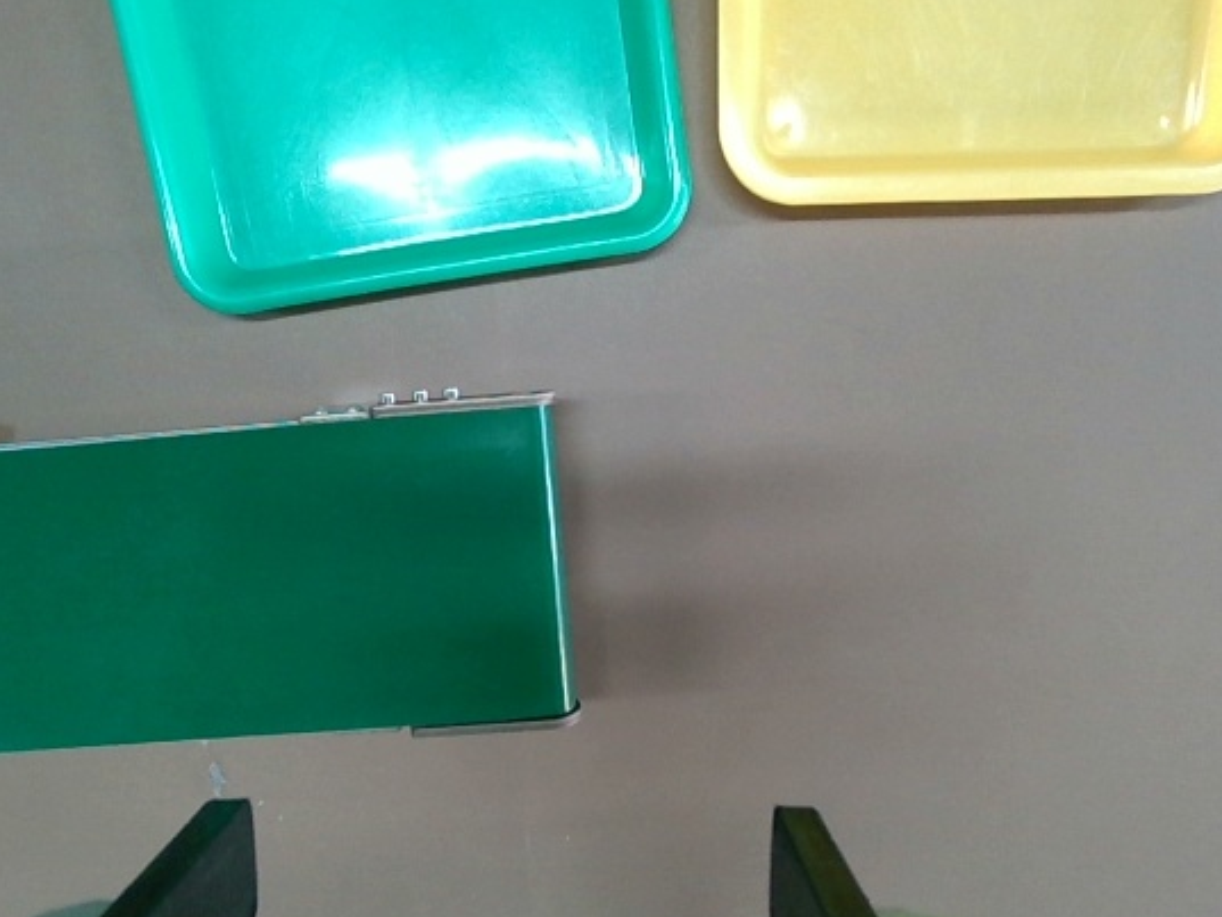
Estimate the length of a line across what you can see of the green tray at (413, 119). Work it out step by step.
Real span ~ 25.2 cm
Edges: (142, 141), (675, 78)
Apparent span = sqrt((675 - 142)**2 + (141 - 78)**2) = 537 px
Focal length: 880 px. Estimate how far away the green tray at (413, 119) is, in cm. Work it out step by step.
Depth = focal length * real span / apparent span = 880 * 25.2 / 537 = 41.3 cm
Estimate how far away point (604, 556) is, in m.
0.478
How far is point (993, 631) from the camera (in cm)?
48.6
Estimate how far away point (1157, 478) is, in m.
0.467
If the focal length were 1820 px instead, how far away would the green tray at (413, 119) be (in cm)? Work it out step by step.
Depth = focal length * real span / apparent span = 1820 * 25.2 / 537 = 85.4 cm
